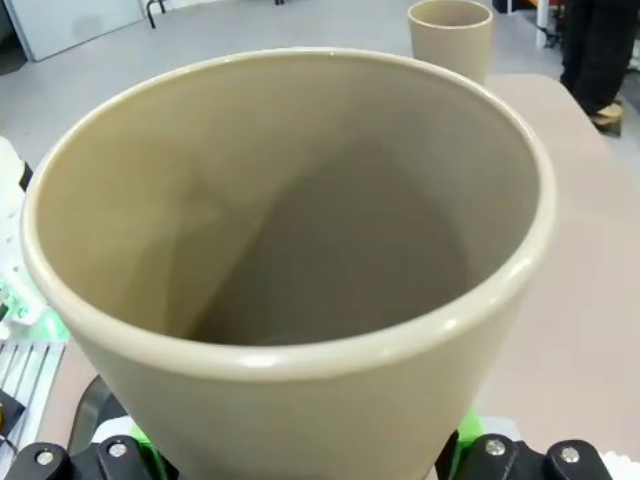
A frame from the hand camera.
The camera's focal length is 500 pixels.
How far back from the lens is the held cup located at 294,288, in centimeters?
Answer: Approximately 14.6 centimeters.
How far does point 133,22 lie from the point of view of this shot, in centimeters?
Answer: Depth: 354.3 centimeters.
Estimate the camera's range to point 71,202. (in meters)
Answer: Close to 0.084 meters.
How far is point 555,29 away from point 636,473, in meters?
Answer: roughly 2.630 meters
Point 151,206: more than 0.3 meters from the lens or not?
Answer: No.
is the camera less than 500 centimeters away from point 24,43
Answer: Yes.
